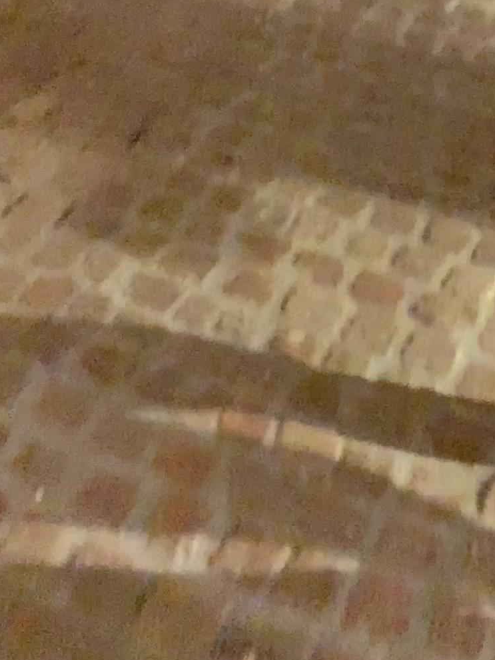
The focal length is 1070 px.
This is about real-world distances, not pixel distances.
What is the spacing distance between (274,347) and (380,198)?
0.49 meters

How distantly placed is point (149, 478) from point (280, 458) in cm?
20

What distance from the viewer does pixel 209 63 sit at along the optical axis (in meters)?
2.52

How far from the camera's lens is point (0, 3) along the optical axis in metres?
2.74

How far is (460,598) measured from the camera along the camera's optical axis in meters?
1.47

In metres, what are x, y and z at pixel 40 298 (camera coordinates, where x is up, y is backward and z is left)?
(0.06, -1.90, 0.37)

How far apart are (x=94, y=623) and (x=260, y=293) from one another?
704 millimetres

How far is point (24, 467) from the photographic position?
1614mm

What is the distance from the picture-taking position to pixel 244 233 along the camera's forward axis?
206 cm

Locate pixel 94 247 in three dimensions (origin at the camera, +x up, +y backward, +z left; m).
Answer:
(0.15, -2.01, 0.29)

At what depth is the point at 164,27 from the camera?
2648 mm

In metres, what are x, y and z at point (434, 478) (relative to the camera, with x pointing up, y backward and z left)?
(-0.22, -1.63, -0.28)

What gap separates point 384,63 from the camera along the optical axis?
2542mm

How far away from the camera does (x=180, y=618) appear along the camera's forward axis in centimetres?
144

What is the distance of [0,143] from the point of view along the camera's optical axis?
226 cm
